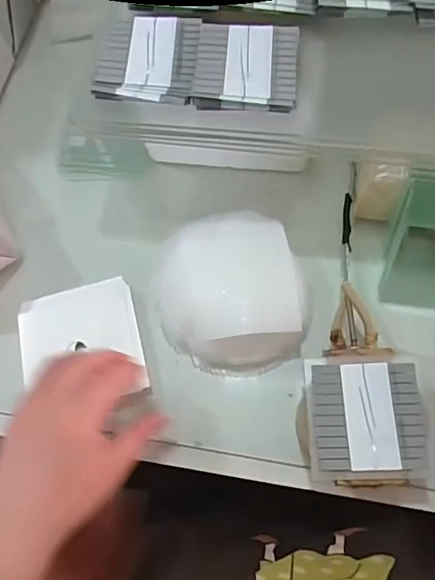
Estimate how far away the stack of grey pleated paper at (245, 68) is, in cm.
39.3
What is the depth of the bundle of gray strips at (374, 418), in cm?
36.9
